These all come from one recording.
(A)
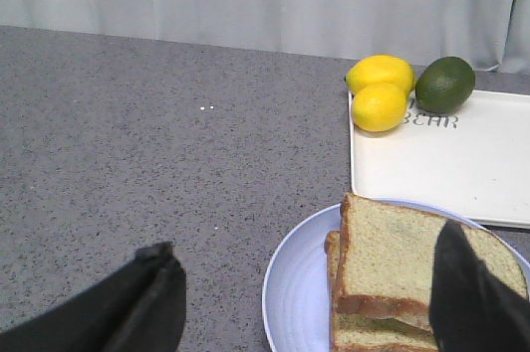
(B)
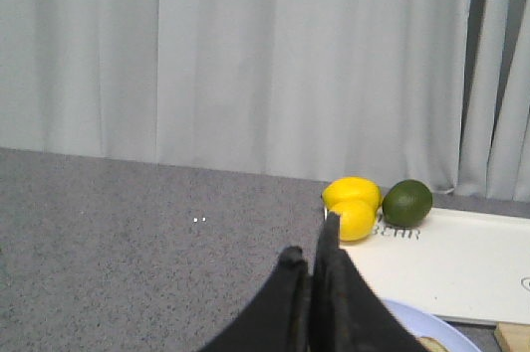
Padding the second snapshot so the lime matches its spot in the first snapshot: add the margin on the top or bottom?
bottom
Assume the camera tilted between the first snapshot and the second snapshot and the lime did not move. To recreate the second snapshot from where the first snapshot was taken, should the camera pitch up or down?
up
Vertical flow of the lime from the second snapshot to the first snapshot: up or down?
up
